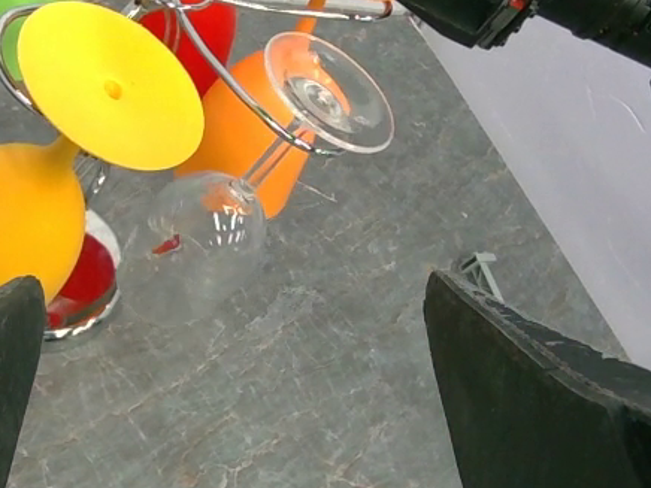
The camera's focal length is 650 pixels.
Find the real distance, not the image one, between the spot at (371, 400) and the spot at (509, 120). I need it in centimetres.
56

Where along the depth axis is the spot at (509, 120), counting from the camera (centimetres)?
101

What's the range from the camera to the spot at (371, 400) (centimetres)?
63

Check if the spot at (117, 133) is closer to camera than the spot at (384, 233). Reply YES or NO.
YES.

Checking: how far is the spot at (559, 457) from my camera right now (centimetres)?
9

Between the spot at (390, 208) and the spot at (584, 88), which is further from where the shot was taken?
spot at (584, 88)

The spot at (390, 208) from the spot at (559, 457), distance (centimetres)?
71

